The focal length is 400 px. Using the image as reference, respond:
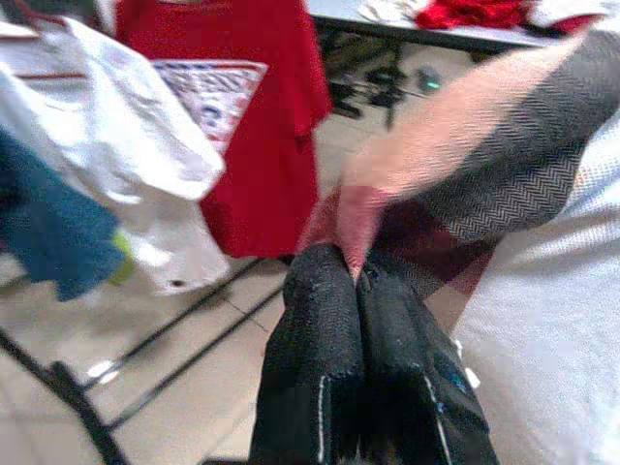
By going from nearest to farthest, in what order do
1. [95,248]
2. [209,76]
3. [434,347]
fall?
[434,347]
[95,248]
[209,76]

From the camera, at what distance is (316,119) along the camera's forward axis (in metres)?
0.84

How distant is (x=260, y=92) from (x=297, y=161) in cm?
17.6

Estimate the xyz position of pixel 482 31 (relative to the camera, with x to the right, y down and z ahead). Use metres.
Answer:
(0.293, -0.351, 0.696)

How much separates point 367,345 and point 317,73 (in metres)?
0.80

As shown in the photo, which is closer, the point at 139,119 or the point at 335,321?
the point at 335,321

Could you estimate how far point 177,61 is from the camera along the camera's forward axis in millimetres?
760

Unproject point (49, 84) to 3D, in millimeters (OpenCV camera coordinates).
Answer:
(-394, -215, 579)

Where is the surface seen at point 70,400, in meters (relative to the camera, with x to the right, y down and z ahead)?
(-0.553, 0.382, 0.880)

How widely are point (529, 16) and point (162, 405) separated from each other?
1084 mm

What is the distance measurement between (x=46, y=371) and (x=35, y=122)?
1.684 feet

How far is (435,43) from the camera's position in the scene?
0.71m

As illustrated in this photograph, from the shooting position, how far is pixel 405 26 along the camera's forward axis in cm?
72.4

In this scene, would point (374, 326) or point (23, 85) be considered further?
point (23, 85)

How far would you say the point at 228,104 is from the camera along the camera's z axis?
815 millimetres

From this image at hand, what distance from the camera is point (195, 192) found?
0.69 metres

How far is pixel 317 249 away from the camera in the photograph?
81 mm

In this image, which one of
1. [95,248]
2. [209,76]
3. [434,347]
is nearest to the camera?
[434,347]

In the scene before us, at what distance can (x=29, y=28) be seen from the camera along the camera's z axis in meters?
0.54

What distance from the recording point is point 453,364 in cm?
6.2

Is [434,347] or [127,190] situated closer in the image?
[434,347]

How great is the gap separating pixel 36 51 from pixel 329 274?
2.210 ft

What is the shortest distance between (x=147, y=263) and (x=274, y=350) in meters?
0.82
